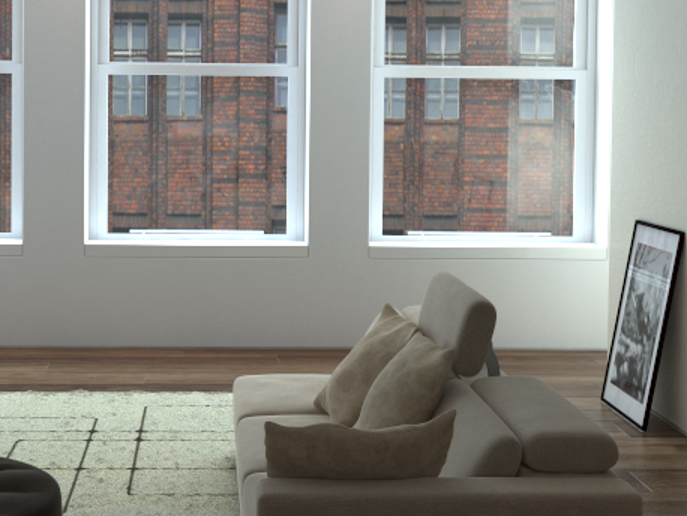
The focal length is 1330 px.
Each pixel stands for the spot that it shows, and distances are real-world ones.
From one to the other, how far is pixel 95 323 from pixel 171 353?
55cm

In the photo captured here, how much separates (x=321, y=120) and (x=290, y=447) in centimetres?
521

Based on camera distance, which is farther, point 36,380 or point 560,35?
point 560,35

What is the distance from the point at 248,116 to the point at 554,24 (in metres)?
2.17

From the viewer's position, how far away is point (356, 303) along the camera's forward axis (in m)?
8.74

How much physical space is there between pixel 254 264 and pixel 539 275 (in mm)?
1866

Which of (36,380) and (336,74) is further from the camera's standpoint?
(336,74)

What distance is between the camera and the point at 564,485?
3621 mm

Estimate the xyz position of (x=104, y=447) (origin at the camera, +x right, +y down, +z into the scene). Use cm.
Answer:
(-109, 86, 609)

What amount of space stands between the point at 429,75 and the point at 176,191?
1.87m

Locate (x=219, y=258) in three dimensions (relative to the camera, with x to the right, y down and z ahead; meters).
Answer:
(-0.80, 0.00, 8.61)

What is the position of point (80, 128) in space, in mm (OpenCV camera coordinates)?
(-1689, -830, 8417)

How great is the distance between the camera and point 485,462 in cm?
371

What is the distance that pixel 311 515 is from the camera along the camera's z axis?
11.4ft

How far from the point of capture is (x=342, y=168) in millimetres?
8622

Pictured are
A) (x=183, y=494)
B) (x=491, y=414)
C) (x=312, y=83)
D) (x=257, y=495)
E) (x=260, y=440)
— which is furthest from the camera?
(x=312, y=83)

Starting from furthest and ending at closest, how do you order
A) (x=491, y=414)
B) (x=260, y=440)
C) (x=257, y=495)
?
(x=260, y=440), (x=491, y=414), (x=257, y=495)

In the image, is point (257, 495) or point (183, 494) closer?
point (257, 495)

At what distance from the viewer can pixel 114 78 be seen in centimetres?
873

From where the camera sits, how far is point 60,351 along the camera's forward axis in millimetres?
8453

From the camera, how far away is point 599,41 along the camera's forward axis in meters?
8.96

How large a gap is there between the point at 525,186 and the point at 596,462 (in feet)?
18.0

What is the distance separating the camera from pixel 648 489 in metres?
5.73
